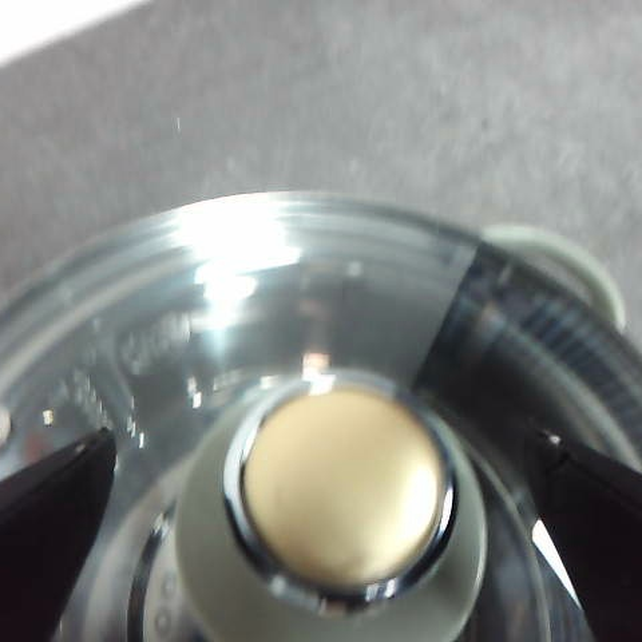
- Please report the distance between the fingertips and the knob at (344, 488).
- 0.6 inches
